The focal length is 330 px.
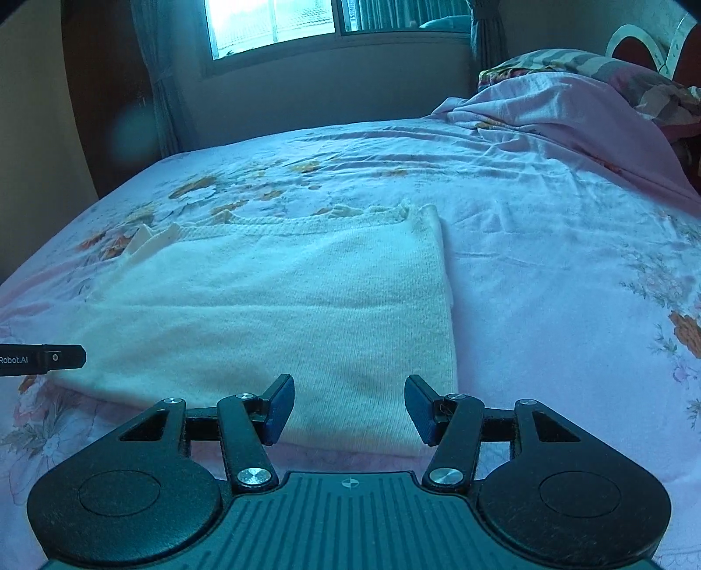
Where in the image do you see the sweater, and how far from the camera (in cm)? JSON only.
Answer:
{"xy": [272, 316], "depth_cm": 24.0}

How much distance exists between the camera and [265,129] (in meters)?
1.688

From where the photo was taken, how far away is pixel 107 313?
26.8 cm

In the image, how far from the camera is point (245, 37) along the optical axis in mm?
1485

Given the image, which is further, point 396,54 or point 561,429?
point 396,54

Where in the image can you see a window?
(272,22)

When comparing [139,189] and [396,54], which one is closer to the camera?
[139,189]

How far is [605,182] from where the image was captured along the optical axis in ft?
1.400

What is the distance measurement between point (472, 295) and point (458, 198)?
0.190m

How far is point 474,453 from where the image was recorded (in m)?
0.064

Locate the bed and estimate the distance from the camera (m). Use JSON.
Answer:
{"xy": [569, 285], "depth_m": 0.238}

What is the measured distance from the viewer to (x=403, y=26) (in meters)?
1.360

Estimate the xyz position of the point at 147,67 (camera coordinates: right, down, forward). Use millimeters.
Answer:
(-1249, -1450, 1320)

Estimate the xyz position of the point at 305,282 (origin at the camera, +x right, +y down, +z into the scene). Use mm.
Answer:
(-38, -17, 273)

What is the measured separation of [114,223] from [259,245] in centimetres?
50.1

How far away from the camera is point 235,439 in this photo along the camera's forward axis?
0.070 metres

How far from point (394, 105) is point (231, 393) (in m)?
1.820

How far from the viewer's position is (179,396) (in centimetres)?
19.4

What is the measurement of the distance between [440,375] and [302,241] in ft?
0.722

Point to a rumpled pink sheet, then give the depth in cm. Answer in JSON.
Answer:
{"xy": [569, 114], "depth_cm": 48.3}

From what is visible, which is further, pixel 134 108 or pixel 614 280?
pixel 134 108
